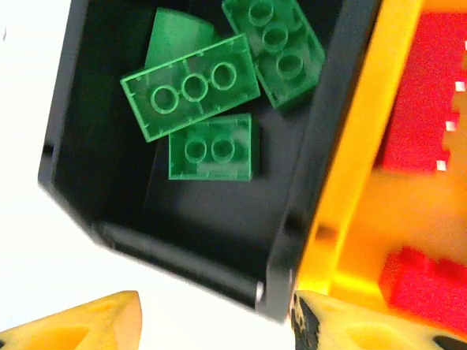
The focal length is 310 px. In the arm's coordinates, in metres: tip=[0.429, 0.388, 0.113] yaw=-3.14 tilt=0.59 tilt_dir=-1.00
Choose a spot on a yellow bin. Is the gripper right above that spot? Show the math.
Yellow bin: pixel (356, 166)
Spot straight below the gripper: (255, 268)
Error right in the picture ≈ 0.040 m
Error up in the picture ≈ 0.042 m
Picture right, in the arm's axes = (cos(yaw), sin(yaw)) = (cos(-3.14), sin(-3.14)) = (-1.000, -0.002)
Picture up, in the arm's axes = (-sin(yaw), cos(yaw)) = (0.002, -1.000)
Move = error right * picture right + error up * picture up = 0.040 * (-1.000, -0.002) + 0.042 * (0.002, -1.000) = (-0.040, -0.042) m
Target = tip + move = (0.429, 0.388) + (-0.040, -0.042) = (0.389, 0.346) m
Length of the move = sqrt((-0.040)^2 + (-0.042)^2) = 0.058 m
Lined up (within 0.02 m)? 0.058 >= 0.02, so no
